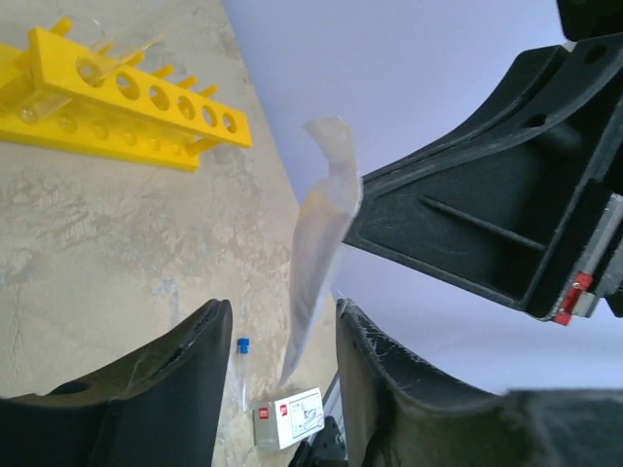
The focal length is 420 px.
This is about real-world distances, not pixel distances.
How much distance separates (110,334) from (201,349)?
29.8cm

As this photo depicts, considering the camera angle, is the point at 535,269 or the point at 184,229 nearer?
the point at 535,269

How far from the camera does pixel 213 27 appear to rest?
0.617 metres

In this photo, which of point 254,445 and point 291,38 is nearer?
point 254,445

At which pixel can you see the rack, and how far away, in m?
(99, 97), 0.288 m

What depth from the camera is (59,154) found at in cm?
35.0

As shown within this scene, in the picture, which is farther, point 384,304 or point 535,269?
point 384,304

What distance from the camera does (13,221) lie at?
30.4 centimetres

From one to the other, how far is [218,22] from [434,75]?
0.333 m

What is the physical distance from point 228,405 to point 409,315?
399 millimetres

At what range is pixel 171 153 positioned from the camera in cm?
45.3

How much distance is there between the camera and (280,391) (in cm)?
54.9

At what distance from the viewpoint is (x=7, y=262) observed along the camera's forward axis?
0.963 feet

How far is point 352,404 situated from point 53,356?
0.297 meters

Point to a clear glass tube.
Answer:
(97, 71)

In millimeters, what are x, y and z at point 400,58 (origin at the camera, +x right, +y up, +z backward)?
(130, 256, -616)

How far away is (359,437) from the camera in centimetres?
8.5

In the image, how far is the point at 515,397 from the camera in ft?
0.108

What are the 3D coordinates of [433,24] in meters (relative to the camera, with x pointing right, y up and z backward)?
(0.171, 0.292, -0.587)
